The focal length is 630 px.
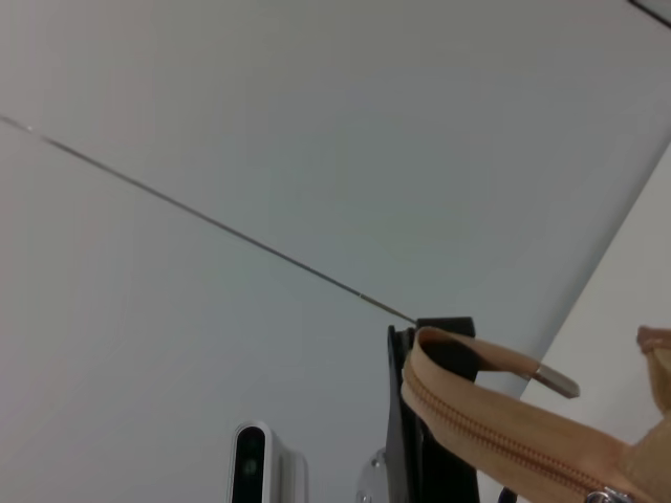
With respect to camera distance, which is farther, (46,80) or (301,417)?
(301,417)

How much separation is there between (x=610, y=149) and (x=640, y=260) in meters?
0.131

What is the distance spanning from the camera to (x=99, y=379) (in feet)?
2.200

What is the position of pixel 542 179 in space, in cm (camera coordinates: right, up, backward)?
(21.2, 7.8, -67.7)

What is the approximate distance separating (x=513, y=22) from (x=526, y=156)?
0.135 meters

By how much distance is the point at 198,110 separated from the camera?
0.633 m

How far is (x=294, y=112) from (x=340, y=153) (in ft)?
0.204

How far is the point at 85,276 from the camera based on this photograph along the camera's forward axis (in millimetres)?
651

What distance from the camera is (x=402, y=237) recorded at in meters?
0.678

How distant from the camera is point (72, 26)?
0.605 meters

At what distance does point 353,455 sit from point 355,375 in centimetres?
9.3

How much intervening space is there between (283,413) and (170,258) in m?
0.209

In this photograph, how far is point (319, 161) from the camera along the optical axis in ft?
2.148

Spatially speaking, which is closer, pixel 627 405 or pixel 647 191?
pixel 627 405

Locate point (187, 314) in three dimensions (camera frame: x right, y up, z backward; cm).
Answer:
(-16.4, -6.5, -67.0)

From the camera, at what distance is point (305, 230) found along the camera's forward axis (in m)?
0.667

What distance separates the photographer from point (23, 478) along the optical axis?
677 millimetres

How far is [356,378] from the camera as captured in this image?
0.702 meters

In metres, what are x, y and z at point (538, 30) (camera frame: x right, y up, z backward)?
(0.198, 0.225, -0.647)

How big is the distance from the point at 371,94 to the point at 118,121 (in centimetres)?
25.1

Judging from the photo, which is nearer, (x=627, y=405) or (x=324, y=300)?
(x=627, y=405)
